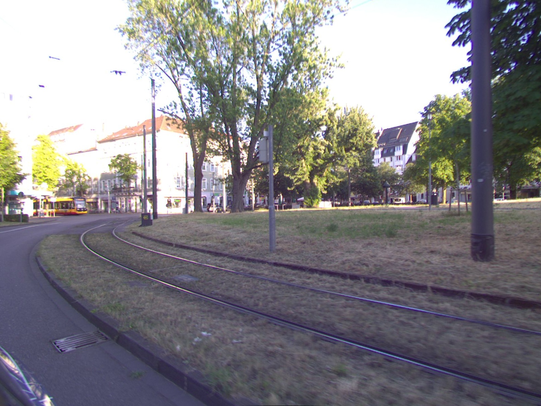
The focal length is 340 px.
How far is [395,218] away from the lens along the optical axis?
1494 centimetres

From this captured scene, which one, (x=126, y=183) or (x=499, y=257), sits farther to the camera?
(x=126, y=183)

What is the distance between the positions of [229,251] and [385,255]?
171 inches

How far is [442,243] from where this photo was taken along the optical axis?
810cm

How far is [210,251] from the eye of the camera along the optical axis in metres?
9.69

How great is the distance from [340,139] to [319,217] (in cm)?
4103

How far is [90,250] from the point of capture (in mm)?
12014

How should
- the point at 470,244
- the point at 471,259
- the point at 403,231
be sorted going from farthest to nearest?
the point at 403,231
the point at 470,244
the point at 471,259

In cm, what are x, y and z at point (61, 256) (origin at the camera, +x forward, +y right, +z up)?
(1014, -608, -151)

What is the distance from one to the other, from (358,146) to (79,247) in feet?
135

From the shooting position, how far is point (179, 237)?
1355cm

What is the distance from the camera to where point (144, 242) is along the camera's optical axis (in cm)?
1403

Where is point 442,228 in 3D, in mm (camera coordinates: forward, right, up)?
(10958, 5715, -814)

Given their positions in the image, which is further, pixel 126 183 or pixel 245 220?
pixel 126 183

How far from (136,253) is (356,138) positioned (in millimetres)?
41489

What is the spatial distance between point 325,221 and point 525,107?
9593 millimetres

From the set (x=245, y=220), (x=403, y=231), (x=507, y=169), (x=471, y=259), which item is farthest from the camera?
(x=507, y=169)

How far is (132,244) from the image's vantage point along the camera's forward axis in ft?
45.2

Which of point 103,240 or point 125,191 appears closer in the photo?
point 103,240

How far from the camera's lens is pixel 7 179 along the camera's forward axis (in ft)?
108

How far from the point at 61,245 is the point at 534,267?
49.0 feet

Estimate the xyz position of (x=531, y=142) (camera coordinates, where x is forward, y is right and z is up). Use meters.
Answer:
(7.10, 5.70, 1.29)

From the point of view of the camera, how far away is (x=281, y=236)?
37.3ft
